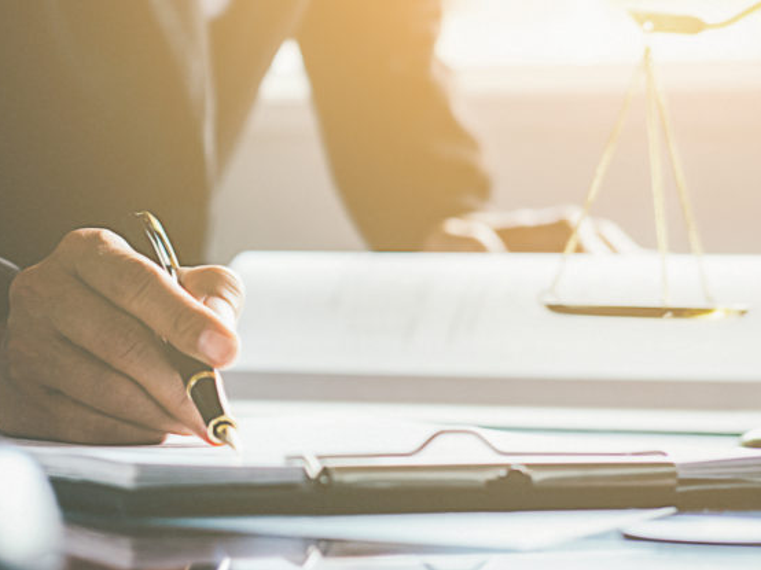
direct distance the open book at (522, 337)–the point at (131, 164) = 44.5 centimeters.
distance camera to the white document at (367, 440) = 65.6 centimeters.
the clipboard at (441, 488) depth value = 56.6 centimeters.
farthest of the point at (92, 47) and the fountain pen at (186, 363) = The point at (92, 47).
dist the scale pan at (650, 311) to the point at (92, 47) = 60.1 centimeters.
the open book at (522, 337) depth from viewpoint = 95.2 centimeters.
